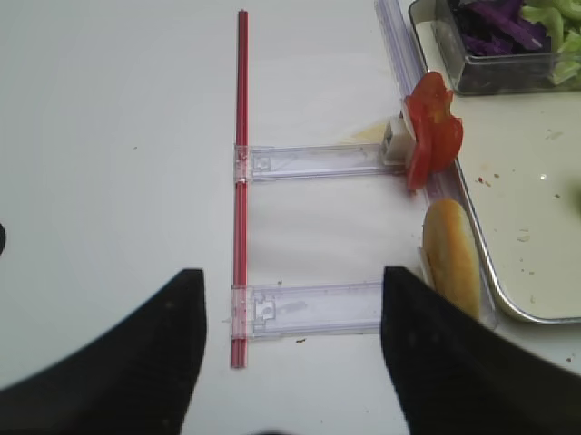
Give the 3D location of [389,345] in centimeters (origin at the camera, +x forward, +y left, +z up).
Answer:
(11.2, -2.5, -3.7)

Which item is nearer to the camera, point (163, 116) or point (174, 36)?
point (163, 116)

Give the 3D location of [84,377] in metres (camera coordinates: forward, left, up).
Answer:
(0.067, 0.031, -0.027)

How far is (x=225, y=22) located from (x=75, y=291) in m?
0.326

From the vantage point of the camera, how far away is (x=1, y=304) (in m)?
0.330

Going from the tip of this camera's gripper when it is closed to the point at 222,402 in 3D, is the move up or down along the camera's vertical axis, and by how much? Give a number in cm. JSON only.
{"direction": "down", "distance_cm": 10.6}

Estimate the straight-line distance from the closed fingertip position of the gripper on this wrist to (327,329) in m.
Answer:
0.207

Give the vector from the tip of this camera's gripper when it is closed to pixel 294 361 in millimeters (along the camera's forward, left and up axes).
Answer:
(184, -1, -84)

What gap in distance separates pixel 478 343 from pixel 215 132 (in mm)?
362

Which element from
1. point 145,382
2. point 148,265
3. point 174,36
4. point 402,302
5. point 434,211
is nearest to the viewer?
point 145,382

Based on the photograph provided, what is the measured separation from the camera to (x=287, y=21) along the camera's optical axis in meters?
0.501

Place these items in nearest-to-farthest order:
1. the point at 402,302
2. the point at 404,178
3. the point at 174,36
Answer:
the point at 402,302, the point at 404,178, the point at 174,36

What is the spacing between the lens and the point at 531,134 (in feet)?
1.328

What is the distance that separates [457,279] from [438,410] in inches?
7.26

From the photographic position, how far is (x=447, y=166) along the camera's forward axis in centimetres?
36.5

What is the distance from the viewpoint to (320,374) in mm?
300

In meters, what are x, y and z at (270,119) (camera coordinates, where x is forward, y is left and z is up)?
(0.427, 0.021, 0.075)

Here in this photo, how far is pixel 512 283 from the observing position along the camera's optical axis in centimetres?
33.0

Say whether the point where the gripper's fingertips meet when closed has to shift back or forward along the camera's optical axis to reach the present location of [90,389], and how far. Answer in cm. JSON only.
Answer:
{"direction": "back", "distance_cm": 5.8}

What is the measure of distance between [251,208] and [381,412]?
7.03 inches

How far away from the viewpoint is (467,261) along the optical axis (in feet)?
0.833

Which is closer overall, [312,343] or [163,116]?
[312,343]

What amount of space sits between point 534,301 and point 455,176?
0.109m

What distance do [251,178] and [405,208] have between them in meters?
0.133

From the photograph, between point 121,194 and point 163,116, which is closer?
point 121,194

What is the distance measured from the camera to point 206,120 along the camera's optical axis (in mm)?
424

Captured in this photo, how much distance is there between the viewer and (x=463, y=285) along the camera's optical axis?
0.254m
